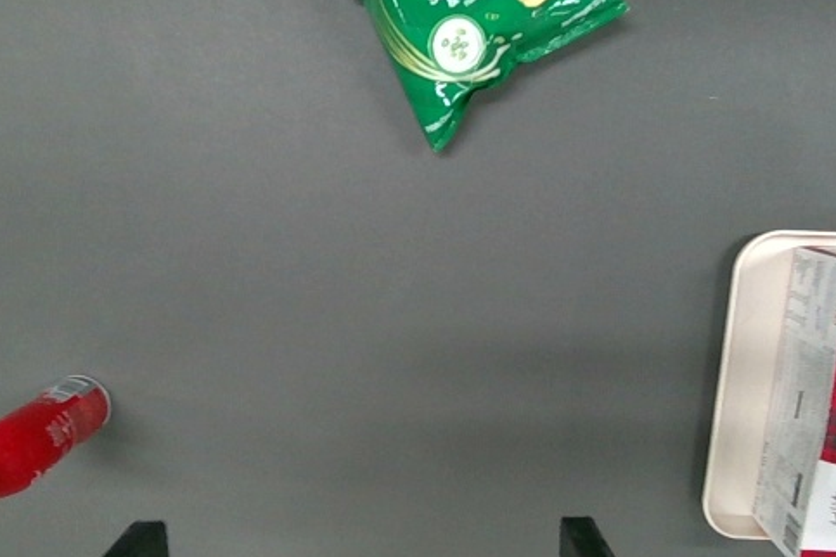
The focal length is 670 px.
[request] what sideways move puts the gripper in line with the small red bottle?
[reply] Left 24.9 centimetres.
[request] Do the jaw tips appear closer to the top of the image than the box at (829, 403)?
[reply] No.
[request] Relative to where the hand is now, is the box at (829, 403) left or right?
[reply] Right.
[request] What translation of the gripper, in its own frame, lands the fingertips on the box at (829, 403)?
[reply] Right 31.4 centimetres; down 6.8 centimetres; forward 30.2 centimetres.
